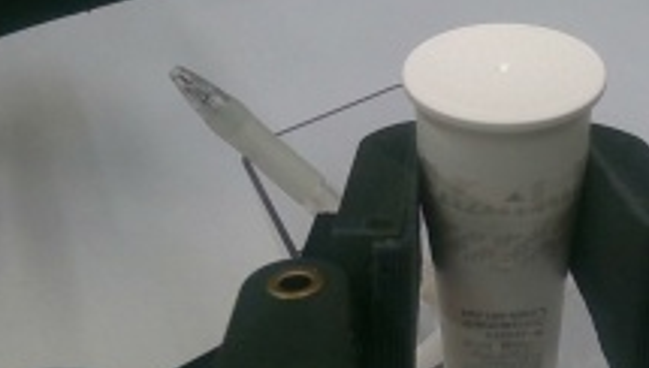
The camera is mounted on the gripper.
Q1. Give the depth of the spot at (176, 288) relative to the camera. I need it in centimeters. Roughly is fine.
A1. 31 cm

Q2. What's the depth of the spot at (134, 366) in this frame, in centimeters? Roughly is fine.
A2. 28 cm

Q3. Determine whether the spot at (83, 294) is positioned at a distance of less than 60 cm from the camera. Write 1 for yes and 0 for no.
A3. 1

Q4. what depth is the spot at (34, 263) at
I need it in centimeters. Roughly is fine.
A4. 33 cm

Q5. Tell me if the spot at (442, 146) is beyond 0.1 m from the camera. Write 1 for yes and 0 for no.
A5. 0

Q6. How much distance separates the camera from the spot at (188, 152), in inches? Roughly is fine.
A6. 14 in

